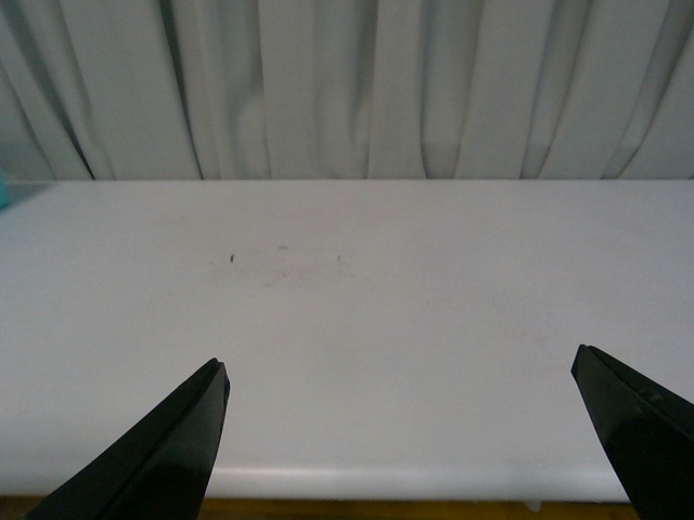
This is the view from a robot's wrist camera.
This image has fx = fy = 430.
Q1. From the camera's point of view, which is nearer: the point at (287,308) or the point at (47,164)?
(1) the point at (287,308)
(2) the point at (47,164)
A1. 1

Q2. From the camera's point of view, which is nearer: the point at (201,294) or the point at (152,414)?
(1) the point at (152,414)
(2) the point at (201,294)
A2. 1

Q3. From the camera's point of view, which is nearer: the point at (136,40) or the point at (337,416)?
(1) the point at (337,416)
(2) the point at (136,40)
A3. 1

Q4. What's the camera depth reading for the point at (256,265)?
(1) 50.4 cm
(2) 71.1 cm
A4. 1

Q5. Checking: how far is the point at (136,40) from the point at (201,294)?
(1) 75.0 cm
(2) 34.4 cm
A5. 2

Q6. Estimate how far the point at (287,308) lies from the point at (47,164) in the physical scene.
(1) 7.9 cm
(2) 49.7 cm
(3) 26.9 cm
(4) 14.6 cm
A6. 2

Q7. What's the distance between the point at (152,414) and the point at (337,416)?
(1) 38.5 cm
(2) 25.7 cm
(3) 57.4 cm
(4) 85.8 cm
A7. 2

